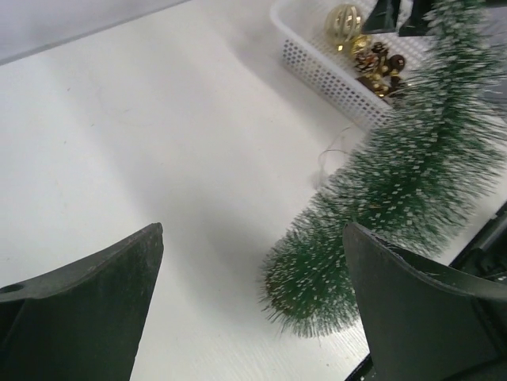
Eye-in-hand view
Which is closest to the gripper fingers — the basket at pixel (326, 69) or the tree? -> tree
